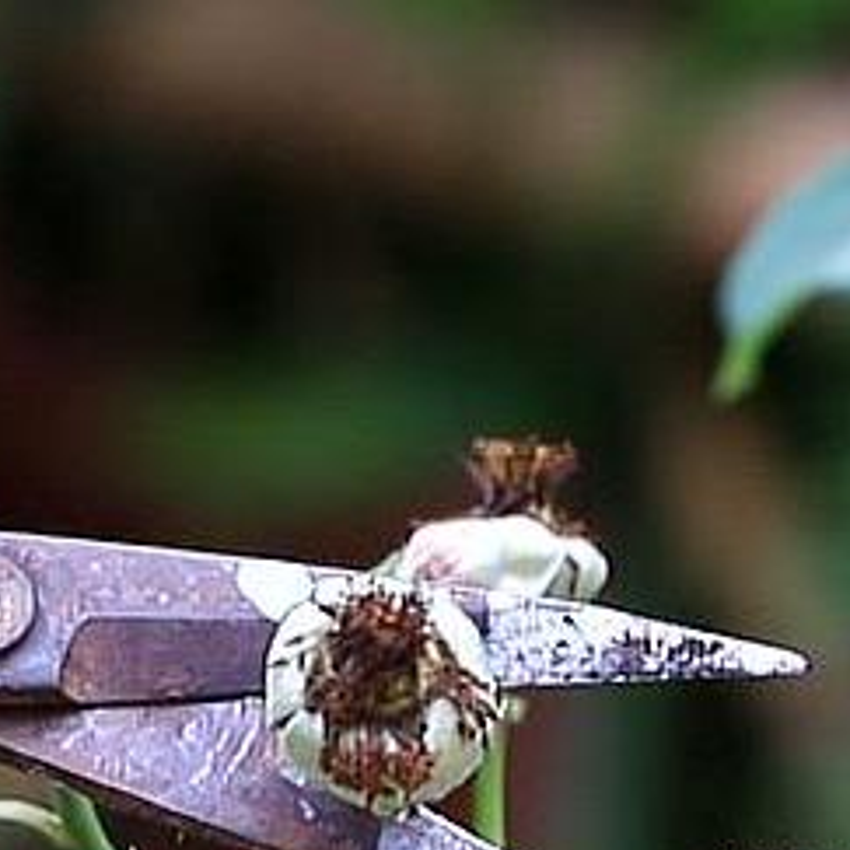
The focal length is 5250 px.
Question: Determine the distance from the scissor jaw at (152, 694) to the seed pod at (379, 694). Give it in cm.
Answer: 3.6

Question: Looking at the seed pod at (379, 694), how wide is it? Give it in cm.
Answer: 2.0

